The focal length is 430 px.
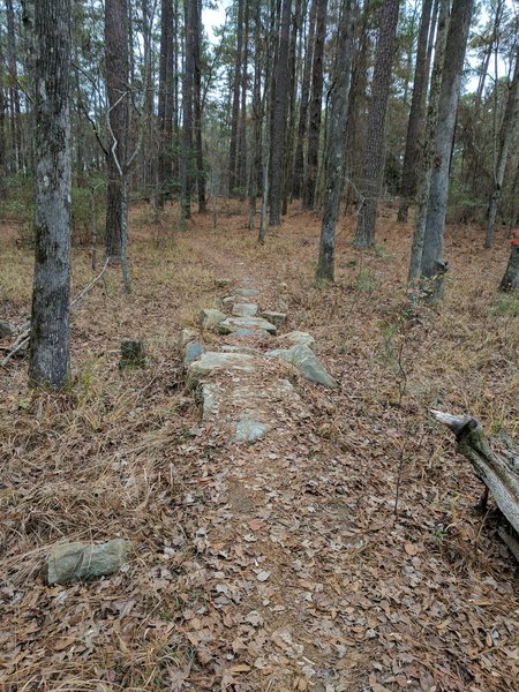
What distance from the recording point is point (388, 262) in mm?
11641

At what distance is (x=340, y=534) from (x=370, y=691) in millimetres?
990

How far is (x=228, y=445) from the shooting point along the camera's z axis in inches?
138

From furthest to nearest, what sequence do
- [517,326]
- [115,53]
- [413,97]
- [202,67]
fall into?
[202,67], [413,97], [115,53], [517,326]

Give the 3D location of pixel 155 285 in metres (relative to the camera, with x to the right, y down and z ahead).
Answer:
(-2.19, -1.27, 8.98)

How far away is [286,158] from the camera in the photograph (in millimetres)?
19766

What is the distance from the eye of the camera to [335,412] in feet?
14.4

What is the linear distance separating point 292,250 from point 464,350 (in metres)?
7.73

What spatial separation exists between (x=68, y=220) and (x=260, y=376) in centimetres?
238

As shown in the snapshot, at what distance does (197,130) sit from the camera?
60.5ft

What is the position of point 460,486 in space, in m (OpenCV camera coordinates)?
(1.67, 1.17, 3.57)

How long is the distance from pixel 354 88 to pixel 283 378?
48.5 feet

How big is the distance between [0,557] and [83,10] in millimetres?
16892

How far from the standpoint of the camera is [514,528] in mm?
2686

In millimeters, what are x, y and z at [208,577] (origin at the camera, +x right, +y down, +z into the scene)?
(-288, 1296, 2404)

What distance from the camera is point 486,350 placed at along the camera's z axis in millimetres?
6168

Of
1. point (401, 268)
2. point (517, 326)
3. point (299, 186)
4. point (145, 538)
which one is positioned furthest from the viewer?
point (299, 186)

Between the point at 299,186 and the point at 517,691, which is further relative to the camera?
the point at 299,186

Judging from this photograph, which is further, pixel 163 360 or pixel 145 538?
pixel 163 360

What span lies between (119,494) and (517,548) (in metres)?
2.68

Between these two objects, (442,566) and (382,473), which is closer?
(442,566)

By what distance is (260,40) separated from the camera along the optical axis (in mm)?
14875

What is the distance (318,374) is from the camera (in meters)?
5.09
